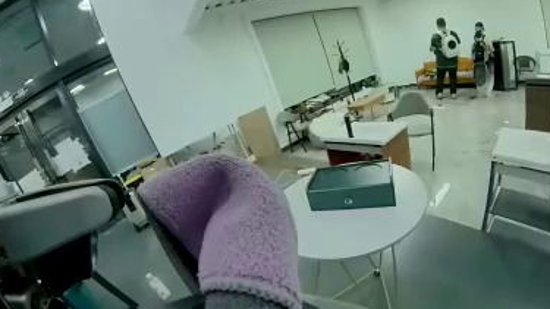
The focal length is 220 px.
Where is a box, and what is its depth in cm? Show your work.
Position in the image: (352, 185)
Endpoints: (306, 188), (393, 183)
Span in pixels = √((393 − 306)² + (188 − 183)²) = 87 px
Physical span ≈ 24.2 cm
Distance from the camera = focal length × physical span / span in pixels = 220 × 24.2 / 87 = 61.2 cm
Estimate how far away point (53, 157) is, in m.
2.982
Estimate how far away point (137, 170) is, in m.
3.439
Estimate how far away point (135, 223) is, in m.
2.830
